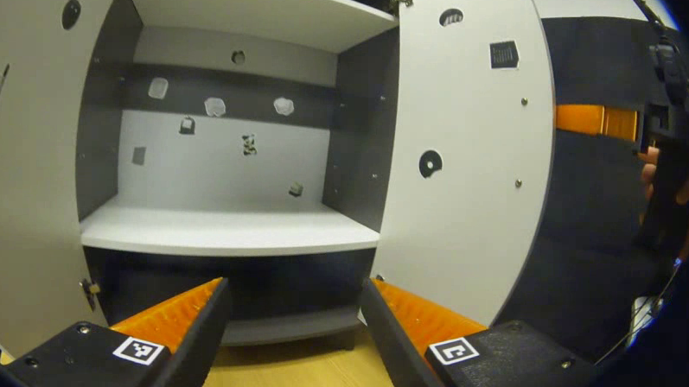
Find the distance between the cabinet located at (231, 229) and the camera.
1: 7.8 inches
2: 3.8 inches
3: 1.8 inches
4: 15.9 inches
4
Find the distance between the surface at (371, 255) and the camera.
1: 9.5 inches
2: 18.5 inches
2
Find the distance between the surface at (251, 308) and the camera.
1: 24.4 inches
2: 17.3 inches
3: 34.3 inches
2
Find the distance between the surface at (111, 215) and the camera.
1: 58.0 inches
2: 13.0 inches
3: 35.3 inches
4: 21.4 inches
2
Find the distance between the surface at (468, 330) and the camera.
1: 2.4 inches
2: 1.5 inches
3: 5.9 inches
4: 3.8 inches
4
